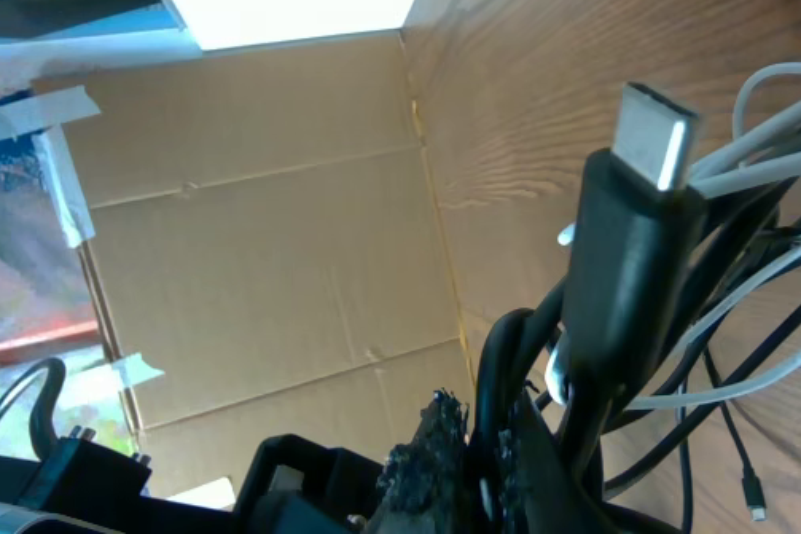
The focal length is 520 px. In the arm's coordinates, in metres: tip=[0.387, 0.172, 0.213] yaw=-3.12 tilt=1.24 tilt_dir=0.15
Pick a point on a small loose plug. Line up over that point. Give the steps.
Small loose plug: at (752, 504)
Going straight down, the gripper lands: right of the image
Offset right in the image: about -0.070 m
Offset up in the image: about -0.248 m
Image right, in the arm's axes = (cos(yaw), sin(yaw)) = (cos(-3.12), sin(-3.12)) = (-1.000, -0.022)
Image up, in the arm's axes = (-sin(yaw), cos(yaw)) = (0.022, -1.000)
Move = offset right * image right + offset up * image up = -0.070 * (-1.000, -0.022) + (-0.248) * (0.022, -1.000) = (0.065, 0.250) m
Goal = tip + move = (0.387, 0.172) + (0.065, 0.250) = (0.452, 0.422) m
Length of the move = sqrt(0.065^2 + 0.250^2) = 0.258 m
Lined up already (within 0.02 m)? 0.258 >= 0.02, so no
